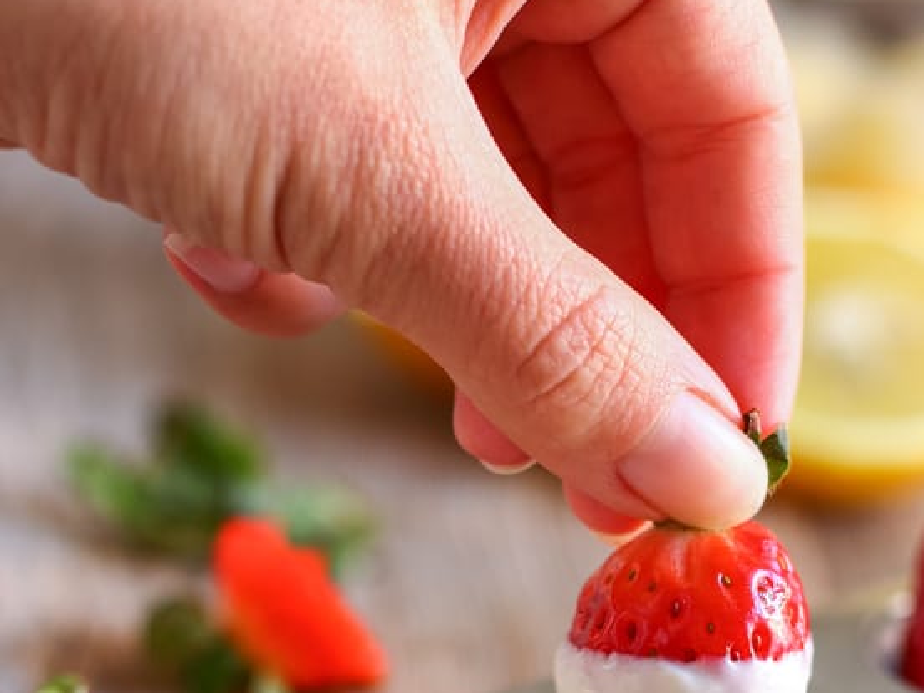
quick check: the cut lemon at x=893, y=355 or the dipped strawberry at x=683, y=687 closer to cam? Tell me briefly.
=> Closer: the dipped strawberry
